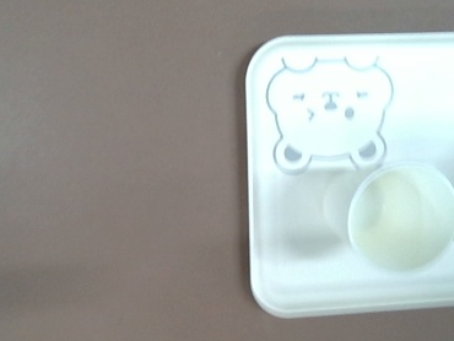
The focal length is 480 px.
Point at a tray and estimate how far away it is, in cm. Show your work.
Pixel: (453, 102)
Edges: (417, 34), (424, 307)
Size in the image = √((424 − 417)² + (307 − 34)²) = 273 px
Actual size ≈ 22.9 cm
Depth = focal length × actual size / size in the image = 480 × 22.9 / 273 = 40.3 cm
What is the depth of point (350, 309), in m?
0.409
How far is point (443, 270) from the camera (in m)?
0.410
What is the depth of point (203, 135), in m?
0.378
